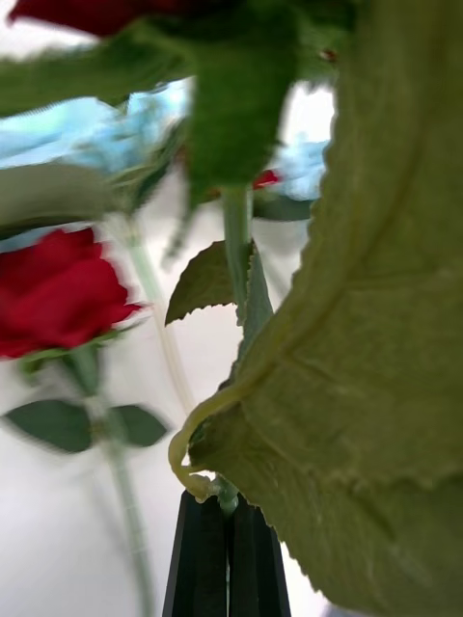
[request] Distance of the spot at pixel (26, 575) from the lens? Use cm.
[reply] approximately 21.8 centimeters
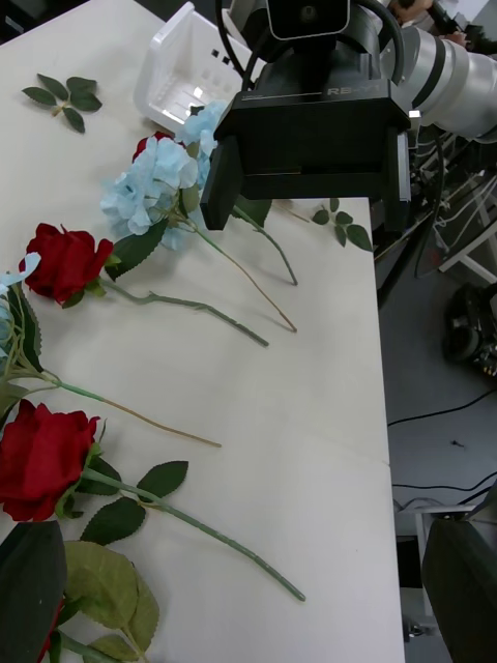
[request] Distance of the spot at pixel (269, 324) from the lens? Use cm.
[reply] approximately 56.4 centimeters
